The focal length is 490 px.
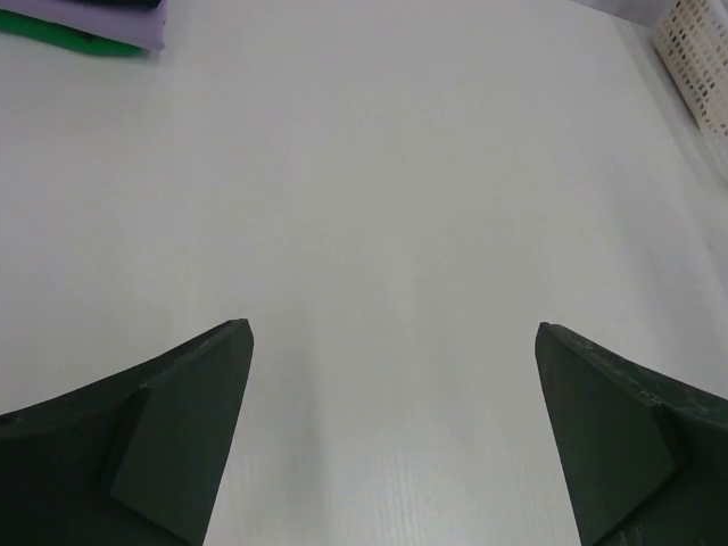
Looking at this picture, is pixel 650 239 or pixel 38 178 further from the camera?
pixel 650 239

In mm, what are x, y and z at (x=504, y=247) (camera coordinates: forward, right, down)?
(413, 121, -22)

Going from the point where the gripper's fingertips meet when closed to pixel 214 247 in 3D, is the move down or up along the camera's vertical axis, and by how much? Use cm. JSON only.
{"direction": "up", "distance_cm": 3.5}

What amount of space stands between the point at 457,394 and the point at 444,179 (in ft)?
0.605

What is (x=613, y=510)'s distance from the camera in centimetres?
9.3

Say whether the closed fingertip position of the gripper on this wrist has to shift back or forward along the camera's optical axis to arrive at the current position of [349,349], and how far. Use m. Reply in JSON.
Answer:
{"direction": "forward", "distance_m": 0.178}

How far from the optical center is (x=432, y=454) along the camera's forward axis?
12.49 inches

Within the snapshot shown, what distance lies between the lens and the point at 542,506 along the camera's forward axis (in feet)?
1.077

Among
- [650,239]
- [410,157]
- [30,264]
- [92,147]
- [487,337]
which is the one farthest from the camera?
[650,239]

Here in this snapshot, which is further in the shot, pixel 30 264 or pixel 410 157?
pixel 410 157

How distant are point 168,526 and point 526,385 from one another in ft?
1.020

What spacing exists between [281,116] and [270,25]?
98 millimetres

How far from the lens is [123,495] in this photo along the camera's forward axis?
0.276 feet

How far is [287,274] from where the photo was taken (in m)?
0.334

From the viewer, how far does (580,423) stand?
11.1 centimetres

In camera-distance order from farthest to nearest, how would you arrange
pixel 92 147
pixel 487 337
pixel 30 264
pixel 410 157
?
pixel 410 157
pixel 487 337
pixel 92 147
pixel 30 264

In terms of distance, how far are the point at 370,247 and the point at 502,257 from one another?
0.389 feet

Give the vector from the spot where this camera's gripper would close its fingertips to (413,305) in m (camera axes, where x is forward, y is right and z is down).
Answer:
(0.208, 0.028, 0.005)

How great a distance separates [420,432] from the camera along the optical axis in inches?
12.61

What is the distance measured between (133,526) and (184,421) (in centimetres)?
2.3

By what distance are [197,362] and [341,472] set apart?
8.18 inches

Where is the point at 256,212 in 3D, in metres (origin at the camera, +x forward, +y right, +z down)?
(0.346, -0.073, -0.042)

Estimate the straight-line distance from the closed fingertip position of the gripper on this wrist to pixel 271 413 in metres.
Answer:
0.171

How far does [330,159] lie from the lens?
0.387 meters

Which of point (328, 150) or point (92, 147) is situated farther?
point (328, 150)

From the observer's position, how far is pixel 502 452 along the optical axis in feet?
1.099

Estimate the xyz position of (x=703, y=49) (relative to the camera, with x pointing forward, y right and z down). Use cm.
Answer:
(58.8, 43.3, -28.5)
